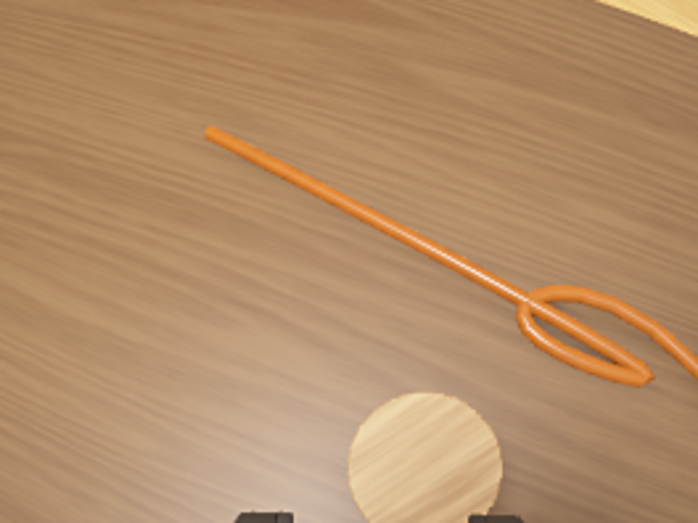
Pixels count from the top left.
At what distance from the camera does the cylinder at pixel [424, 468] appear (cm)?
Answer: approximately 17.6 centimeters
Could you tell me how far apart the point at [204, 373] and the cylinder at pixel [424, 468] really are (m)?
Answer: approximately 0.074 meters
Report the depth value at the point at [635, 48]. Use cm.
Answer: approximately 24.7 centimeters
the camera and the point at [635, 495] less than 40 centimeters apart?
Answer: yes
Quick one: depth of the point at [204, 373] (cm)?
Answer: approximately 21.4 centimeters
